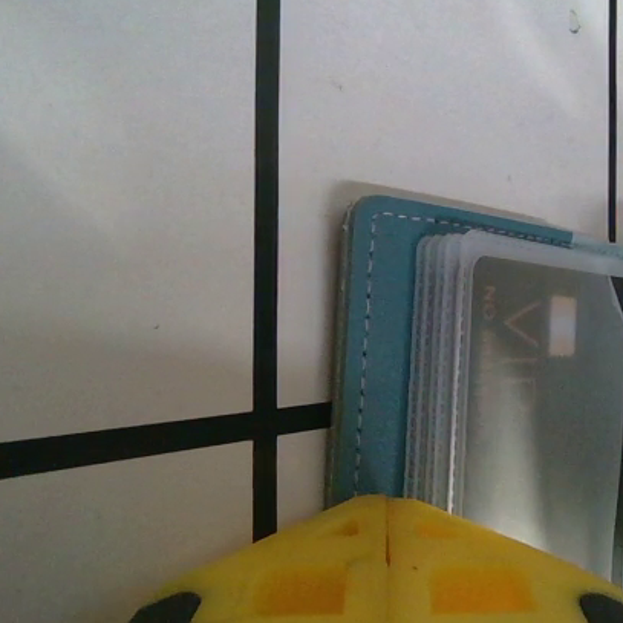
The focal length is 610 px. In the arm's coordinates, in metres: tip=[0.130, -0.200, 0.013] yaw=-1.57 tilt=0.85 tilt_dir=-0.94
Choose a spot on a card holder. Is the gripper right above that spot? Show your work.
Card holder: pixel (377, 351)
Going straight down, the gripper lands at: (356, 519)
Error right in the picture ≈ -0.002 m
Error up in the picture ≈ 0.028 m
Picture right, in the arm's axes = (cos(yaw), sin(yaw)) = (cos(-1.57), sin(-1.57)) = (0.001, -1.000)
Picture up, in the arm's axes = (-sin(yaw), cos(yaw)) = (1.000, 0.001)
Move = error right × picture right + error up × picture up = -0.002 × (0.001, -1.000) + 0.028 × (1.000, 0.001) = (0.028, 0.002) m
New position = tip + move = (0.130, -0.200) + (0.028, 0.002) = (0.158, -0.198) m
Length of the move = √(0.028² + 0.002²) = 0.028 m
Lined up (within 0.02 m)? 0.028 ≥ 0.02, so no
